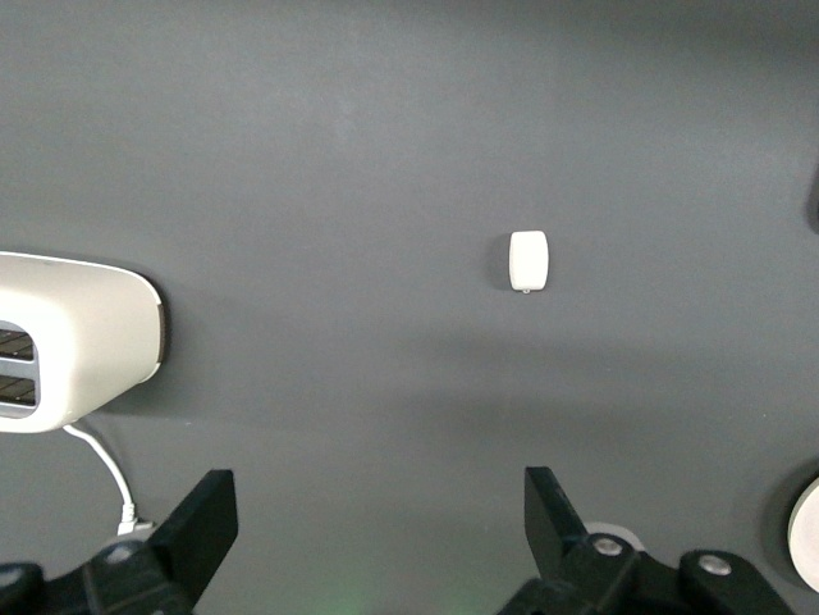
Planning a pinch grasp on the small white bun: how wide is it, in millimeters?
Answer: 41 millimetres.
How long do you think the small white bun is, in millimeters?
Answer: 64 millimetres.
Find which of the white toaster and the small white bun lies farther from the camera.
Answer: The small white bun.
